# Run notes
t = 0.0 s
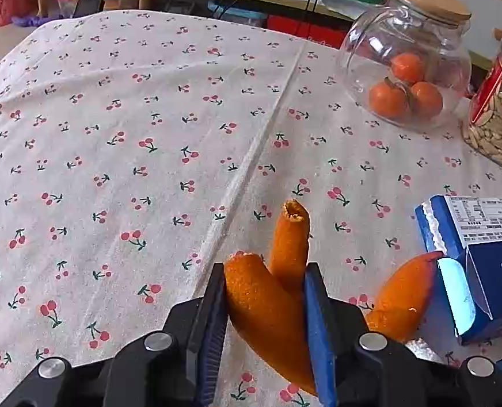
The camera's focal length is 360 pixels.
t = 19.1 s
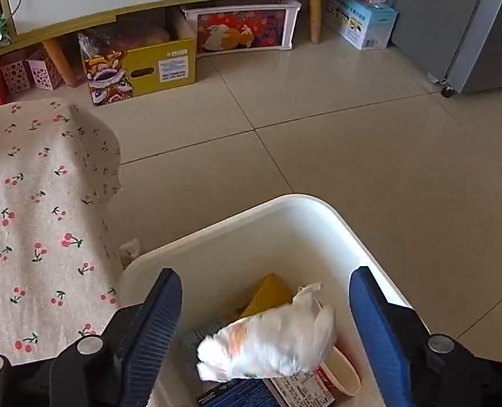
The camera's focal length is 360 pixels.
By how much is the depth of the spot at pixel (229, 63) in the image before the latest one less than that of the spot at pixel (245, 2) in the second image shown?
0.522 m
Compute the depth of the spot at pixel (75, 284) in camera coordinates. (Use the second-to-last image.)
0.204 m
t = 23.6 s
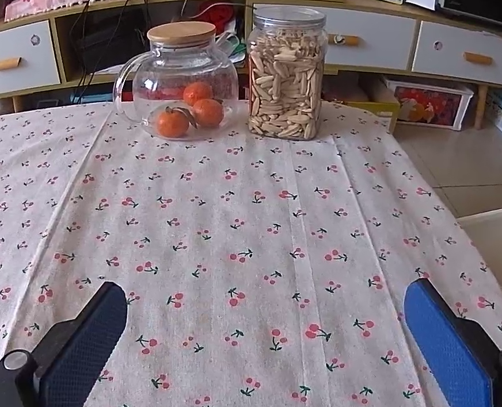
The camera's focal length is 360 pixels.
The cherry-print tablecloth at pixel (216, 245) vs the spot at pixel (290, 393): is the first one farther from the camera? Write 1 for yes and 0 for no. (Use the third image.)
1
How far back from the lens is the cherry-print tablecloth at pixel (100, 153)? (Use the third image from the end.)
0.269 m
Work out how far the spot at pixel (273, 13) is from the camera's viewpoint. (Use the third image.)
0.357 m
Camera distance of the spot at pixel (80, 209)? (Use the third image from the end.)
0.237 m
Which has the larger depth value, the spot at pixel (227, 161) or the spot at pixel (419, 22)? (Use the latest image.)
the spot at pixel (419, 22)
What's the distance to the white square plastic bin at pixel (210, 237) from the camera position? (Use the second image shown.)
0.318 m
